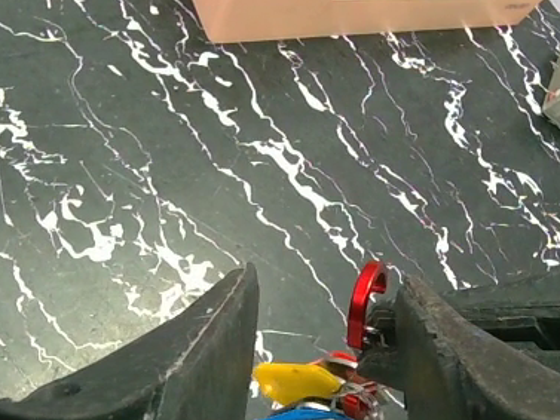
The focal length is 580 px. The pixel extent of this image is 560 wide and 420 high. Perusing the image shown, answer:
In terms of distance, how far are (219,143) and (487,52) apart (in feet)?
0.94

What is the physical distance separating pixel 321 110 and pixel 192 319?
0.32 meters

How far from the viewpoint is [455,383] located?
7.8 centimetres

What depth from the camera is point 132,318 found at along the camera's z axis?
1.022ft

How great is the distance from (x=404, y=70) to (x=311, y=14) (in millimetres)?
97

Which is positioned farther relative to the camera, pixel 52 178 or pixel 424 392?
pixel 52 178

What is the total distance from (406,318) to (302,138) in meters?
0.29

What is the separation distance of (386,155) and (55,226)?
0.23 m

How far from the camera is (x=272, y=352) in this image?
0.33m

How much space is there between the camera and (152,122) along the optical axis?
0.36 metres

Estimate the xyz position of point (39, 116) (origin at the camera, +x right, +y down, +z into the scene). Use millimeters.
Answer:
(-135, -53, 341)

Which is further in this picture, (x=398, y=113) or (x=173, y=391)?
(x=398, y=113)

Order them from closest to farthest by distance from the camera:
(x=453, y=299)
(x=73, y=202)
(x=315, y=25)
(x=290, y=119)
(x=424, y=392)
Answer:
(x=424, y=392) < (x=453, y=299) < (x=73, y=202) < (x=290, y=119) < (x=315, y=25)

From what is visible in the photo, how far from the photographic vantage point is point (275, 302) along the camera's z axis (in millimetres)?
342

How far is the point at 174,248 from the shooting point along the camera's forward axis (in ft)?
1.10

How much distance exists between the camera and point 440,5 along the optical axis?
0.47m

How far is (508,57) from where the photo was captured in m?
0.52

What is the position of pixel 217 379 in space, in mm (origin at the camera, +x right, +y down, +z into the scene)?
(-10, 29, 99)

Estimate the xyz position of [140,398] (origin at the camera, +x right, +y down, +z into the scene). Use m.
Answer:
(-0.016, 0.022, 0.070)

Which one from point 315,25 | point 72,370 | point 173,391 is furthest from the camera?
point 315,25

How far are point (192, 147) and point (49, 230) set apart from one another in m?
0.10

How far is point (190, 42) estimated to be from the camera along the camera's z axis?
0.40 m

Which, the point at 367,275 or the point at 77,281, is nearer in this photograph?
the point at 367,275
